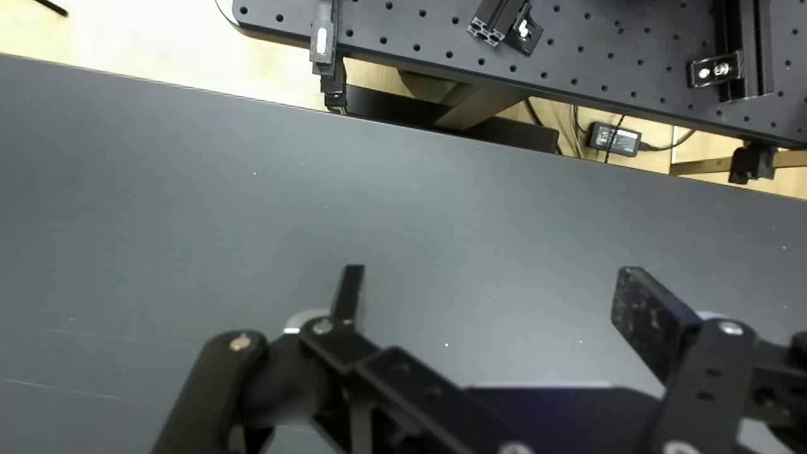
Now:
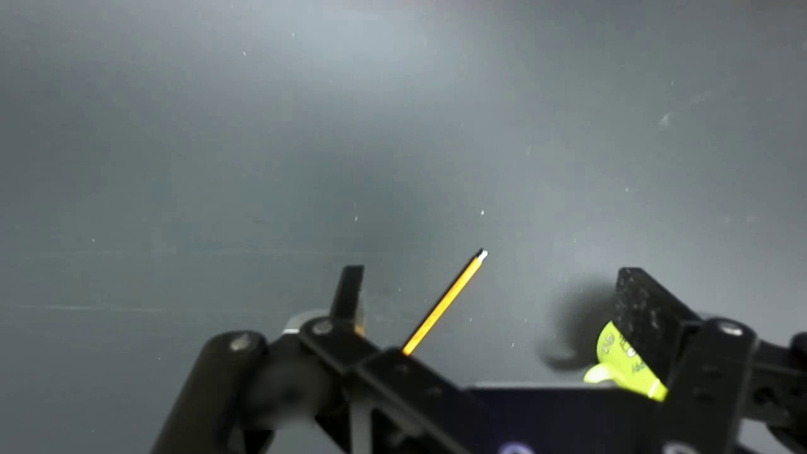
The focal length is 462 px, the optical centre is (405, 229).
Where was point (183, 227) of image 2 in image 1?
[161, 319]
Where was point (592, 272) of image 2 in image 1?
hidden
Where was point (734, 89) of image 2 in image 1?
[679, 265]
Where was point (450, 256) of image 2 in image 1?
hidden
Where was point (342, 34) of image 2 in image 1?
[344, 171]
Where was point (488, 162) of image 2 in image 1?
[458, 298]
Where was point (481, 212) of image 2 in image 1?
[446, 343]
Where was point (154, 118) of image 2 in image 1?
[160, 217]
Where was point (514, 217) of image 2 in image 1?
[476, 352]
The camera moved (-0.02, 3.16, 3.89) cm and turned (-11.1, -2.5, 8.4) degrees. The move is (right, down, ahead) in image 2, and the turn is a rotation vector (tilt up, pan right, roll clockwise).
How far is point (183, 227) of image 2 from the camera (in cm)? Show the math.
Match in image 1: (161, 319)
Lens distortion: small
Corrected for the turn = (161, 319) rotated by (11.1, 2.5, -8.4) degrees = (200, 259)
Disparity in y = 259 - 227 = 32 px
Pixels from centre = 259 - 229 = 30 px
Depth = (focal length * move down - pixels from centre * move ahead) / disparity = (462 * 3.16 - 30 * 3.89) / 32 = (1459.92 - 116.7) / 32 = 1343.22 / 32 = 42.0 cm
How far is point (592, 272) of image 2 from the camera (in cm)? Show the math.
Match in image 1: hidden, so can't triangulate
Depth by eye: about 47.3 cm
